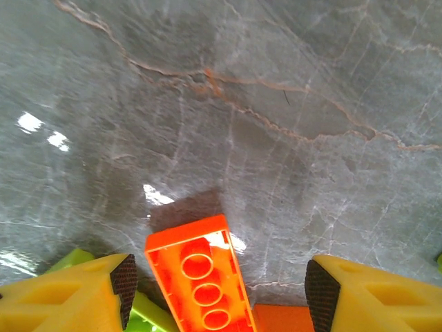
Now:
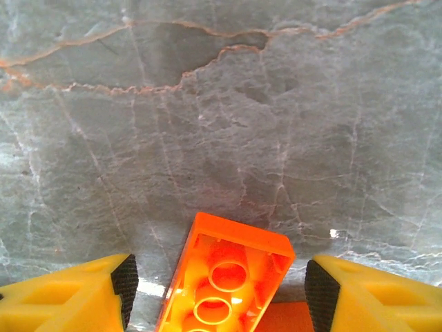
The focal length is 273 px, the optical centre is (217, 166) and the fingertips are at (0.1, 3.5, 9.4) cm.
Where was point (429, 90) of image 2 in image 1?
[431, 198]
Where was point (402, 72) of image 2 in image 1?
[425, 182]
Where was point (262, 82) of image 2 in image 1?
[357, 159]
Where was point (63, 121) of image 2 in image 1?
[224, 130]
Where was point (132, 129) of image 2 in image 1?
[267, 155]
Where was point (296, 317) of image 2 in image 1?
[306, 320]
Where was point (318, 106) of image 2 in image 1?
[377, 185]
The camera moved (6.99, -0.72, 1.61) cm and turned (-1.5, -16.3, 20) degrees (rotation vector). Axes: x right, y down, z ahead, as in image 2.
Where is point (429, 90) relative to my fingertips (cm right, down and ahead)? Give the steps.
In image 1: (431, 198)
Lens distortion: small
Without the rotation = (431, 198) rotated by (1.5, 16.3, -20) degrees = (593, 83)
Disparity in x = 593 - 429 = 164 px
Pixels from centre = 593 - 217 = 376 px
Depth = (focal length * move right - pixels from centre * move ahead) / disparity = (273 * 6.99 - 376 * 1.61) / 164 = (1908.27 - 605.36) / 164 = 1302.91 / 164 = 7.9 cm
Right of the camera = (x - centre x) * depth / focal length = (429 - 217) * 7.9 / 273 = 6.1 cm
Down from the camera = (y - centre y) * depth / focal length = (90 - 166) * 7.9 / 273 = -2.2 cm
From the fingertips = (right, down, depth) - fingertips = (6.1, -2.2, 7.9) - (0.1, 3.5, 9.4) = (6.0, -5.7, -1.5) cm
Between the fingers? no
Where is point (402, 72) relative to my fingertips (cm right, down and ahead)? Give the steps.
In image 1: (425, 182)
Lens distortion: small
Without the rotation = (425, 182) rotated by (1.5, 16.3, -20) degrees = (575, 66)
Disparity in x = 575 - 402 = 173 px
Pixels from centre = 575 - 217 = 358 px
Depth = (focal length * move right - pixels from centre * move ahead) / disparity = (273 * 6.99 - 358 * 1.61) / 173 = (1908.27 - 576.38) / 173 = 1331.89 / 173 = 7.7 cm
Right of the camera = (x - centre x) * depth / focal length = (402 - 217) * 7.7 / 273 = 5.2 cm
Down from the camera = (y - centre y) * depth / focal length = (72 - 166) * 7.7 / 273 = -2.7 cm
From the fingertips = (right, down, depth) - fingertips = (5.2, -2.7, 7.7) - (0.1, 3.5, 9.4) = (5.1, -6.2, -1.7) cm
Between the fingers? no
